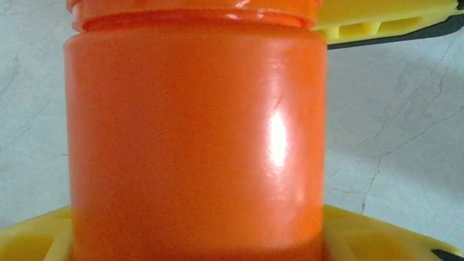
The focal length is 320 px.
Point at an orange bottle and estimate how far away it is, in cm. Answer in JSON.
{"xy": [196, 57], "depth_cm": 5.6}
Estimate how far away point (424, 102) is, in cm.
28.6
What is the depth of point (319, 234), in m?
0.069
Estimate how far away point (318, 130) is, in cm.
6.7
